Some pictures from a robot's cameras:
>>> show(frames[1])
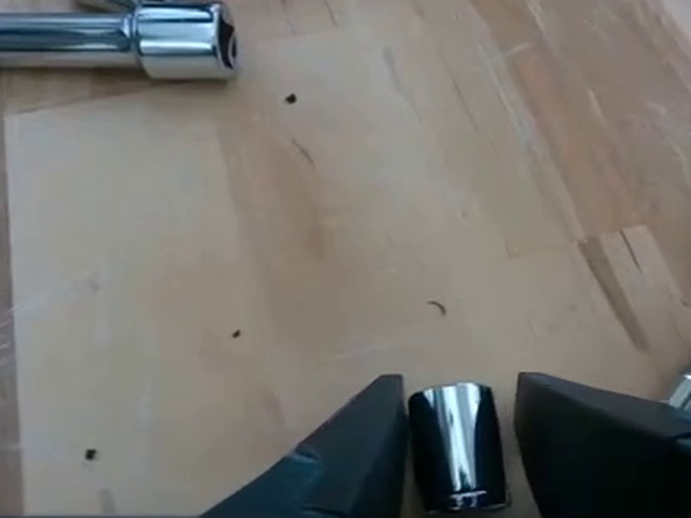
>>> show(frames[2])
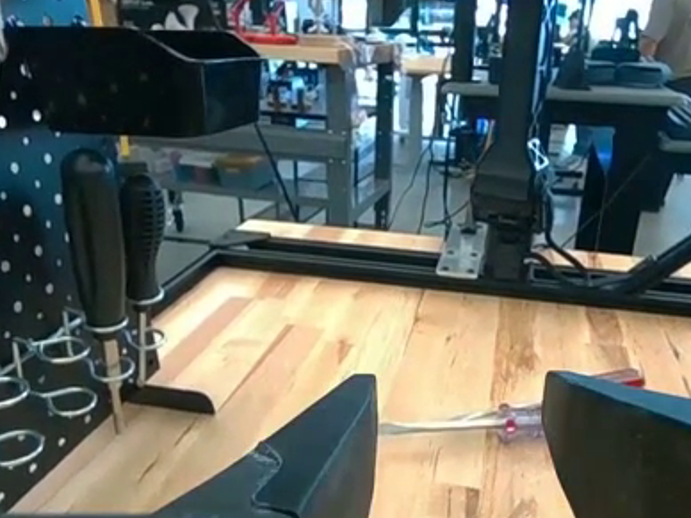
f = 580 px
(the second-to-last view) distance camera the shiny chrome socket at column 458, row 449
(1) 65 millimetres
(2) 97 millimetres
(2)
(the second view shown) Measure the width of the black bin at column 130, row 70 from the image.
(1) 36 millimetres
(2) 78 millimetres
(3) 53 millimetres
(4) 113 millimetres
(3)
